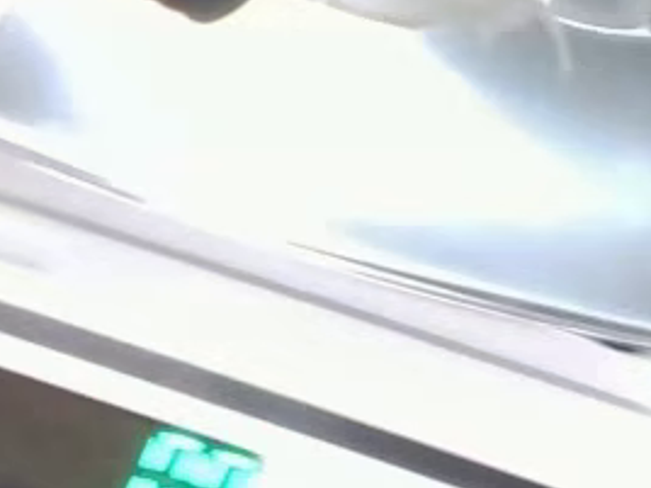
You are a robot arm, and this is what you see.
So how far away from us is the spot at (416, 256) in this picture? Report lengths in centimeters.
30.5 cm.

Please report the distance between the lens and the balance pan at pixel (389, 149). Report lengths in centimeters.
32.1 cm.

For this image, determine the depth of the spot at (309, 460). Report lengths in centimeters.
30.7 cm.

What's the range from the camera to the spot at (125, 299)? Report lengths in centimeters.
32.3 cm.

